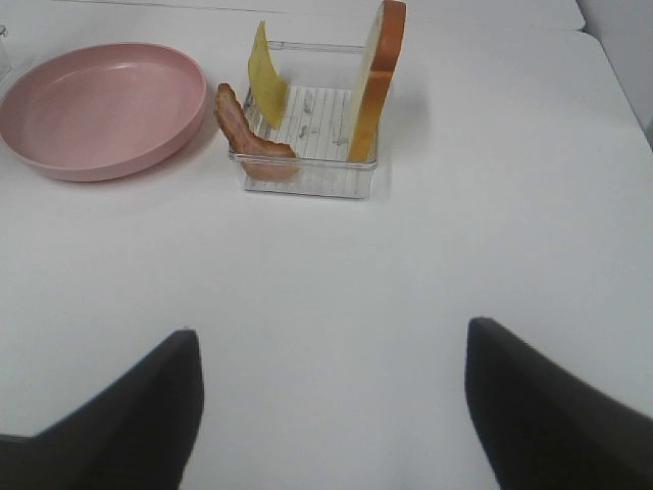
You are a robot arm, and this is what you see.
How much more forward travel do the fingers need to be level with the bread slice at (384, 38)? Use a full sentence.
For the fingertips to be even with the bread slice at (384, 38), the arm must advance 33.6 centimetres.

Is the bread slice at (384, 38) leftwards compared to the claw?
no

